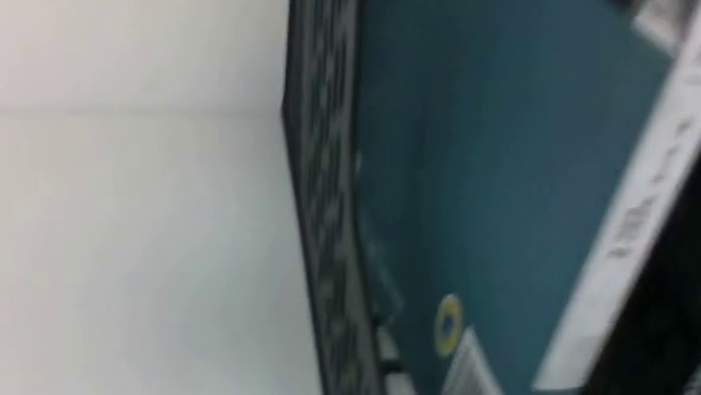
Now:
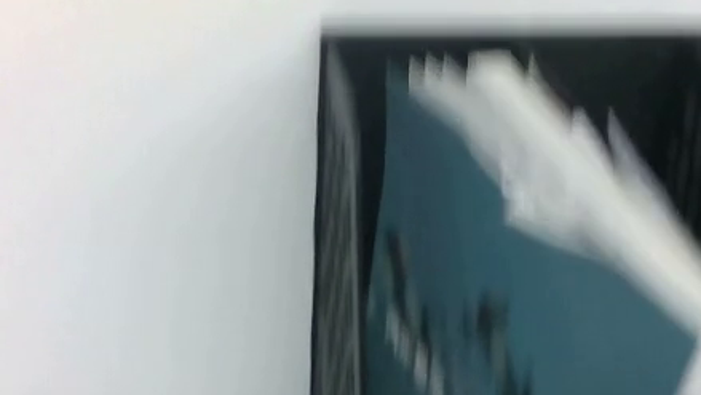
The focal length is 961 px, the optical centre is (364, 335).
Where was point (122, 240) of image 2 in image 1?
out of view
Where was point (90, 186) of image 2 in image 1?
out of view
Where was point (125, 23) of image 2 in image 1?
out of view
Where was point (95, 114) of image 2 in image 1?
out of view
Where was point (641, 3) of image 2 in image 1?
out of view
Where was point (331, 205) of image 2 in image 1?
out of view
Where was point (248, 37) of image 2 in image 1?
out of view
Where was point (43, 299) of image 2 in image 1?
out of view
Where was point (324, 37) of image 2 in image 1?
out of view
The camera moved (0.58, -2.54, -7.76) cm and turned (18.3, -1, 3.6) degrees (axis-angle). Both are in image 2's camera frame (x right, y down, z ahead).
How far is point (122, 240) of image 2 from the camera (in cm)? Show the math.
In image 1: out of view, so can't triangulate
Depth by eye ≈ 47.0 cm
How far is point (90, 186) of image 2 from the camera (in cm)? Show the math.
In image 1: out of view, so can't triangulate
Depth by eye ≈ 45.0 cm
